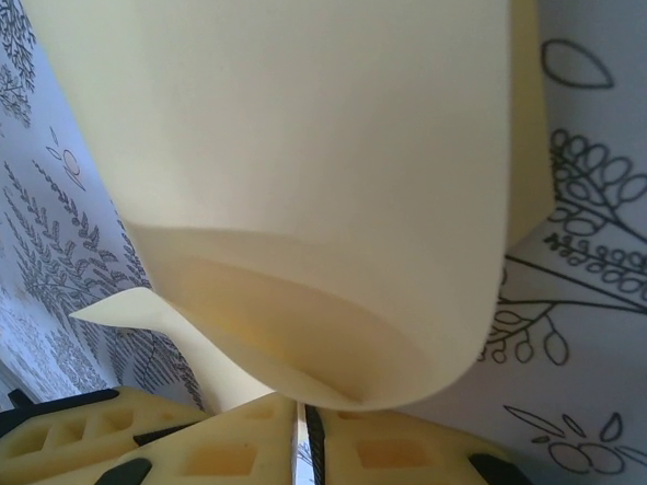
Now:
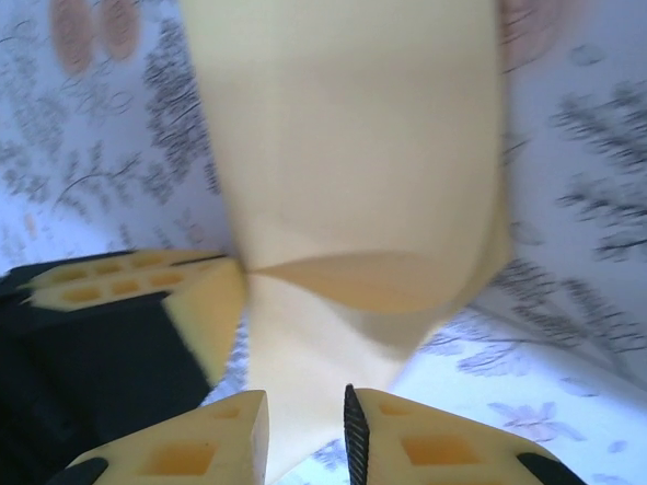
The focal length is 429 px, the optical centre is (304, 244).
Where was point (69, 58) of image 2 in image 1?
out of view
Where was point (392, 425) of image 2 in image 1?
on the gripper
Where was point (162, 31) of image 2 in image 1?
out of view
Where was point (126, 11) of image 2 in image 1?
out of view
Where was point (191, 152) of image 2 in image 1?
[26, 36]
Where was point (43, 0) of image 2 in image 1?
out of view
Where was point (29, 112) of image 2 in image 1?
out of view
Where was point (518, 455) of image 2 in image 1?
on the gripper
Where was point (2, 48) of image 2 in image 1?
out of view
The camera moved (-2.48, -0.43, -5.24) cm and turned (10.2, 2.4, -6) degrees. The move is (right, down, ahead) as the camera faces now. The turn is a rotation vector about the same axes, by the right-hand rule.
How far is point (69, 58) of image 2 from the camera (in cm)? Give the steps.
Same point in image 1: out of view, so can't triangulate
Estimated depth ≈ 20.0 cm
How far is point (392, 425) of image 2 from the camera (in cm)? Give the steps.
Same point in image 1: it moves with the camera, so can't triangulate
Estimated depth ≈ 7.2 cm
